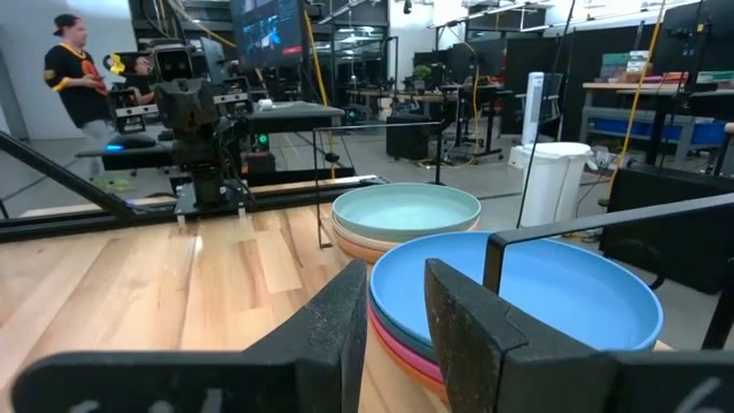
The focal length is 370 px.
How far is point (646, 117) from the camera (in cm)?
297.8
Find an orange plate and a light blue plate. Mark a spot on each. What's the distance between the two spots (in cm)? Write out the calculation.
Orange plate: pixel (398, 361), depth ≈ 23.5 cm
Light blue plate: pixel (396, 212), depth ≈ 51.9 cm
Difference across the image ≈ 9.3 cm
Depth difference = 51.9 − 23.5 = 28.4 cm
Total distance = √(difference across the image² + depth difference²) = √(9.3² + 28.4²) = 29.9 cm
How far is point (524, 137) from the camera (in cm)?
374.5
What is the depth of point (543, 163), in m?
2.32
